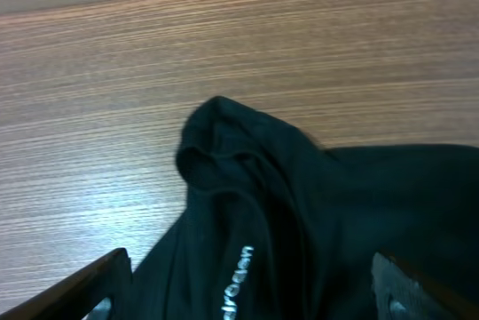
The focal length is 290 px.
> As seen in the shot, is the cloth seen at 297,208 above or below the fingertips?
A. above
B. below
A.
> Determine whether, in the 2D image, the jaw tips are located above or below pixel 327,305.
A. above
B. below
A.
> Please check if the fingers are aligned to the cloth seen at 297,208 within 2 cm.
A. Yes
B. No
B.
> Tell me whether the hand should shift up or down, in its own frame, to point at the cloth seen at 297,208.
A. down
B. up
A.
